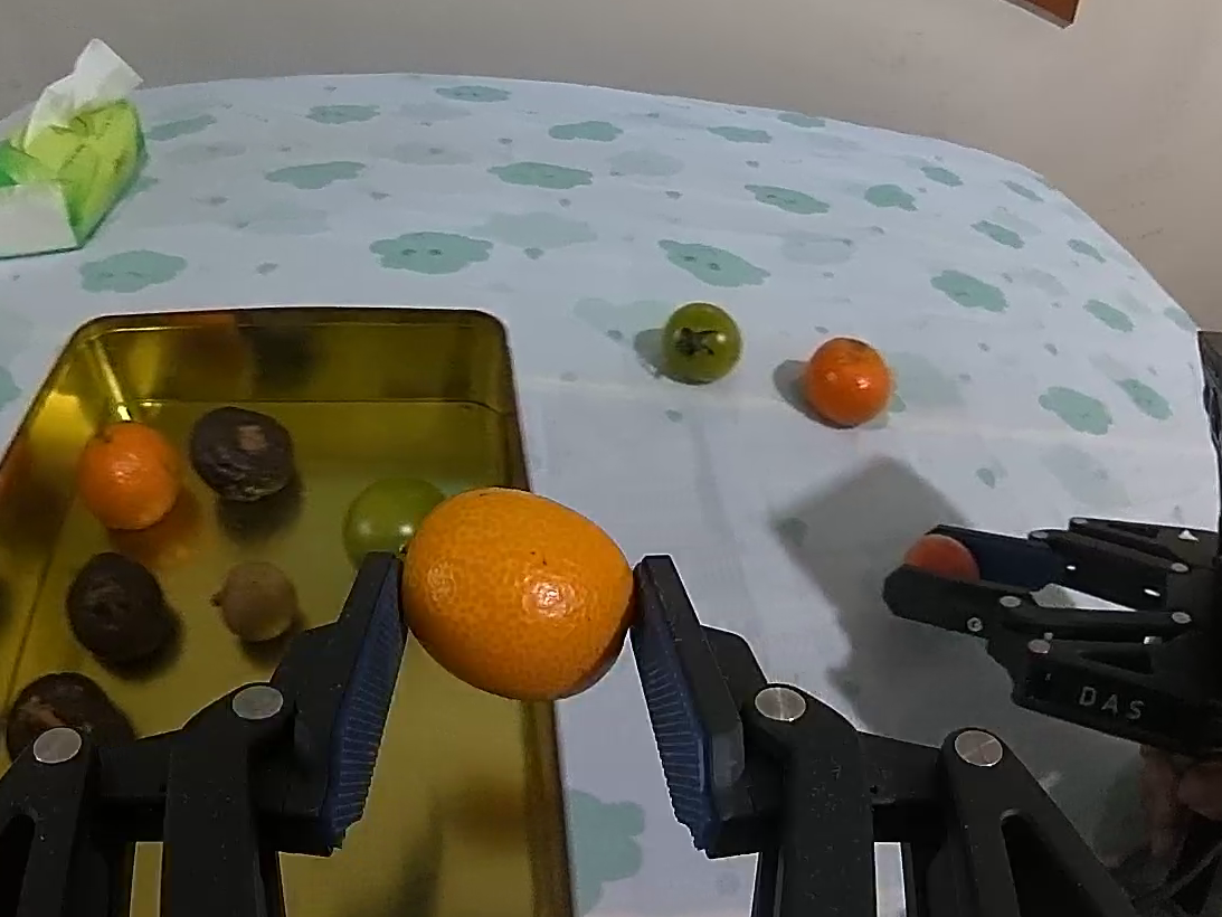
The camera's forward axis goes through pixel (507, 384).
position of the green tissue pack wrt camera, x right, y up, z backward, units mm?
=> (-292, 124, -339)
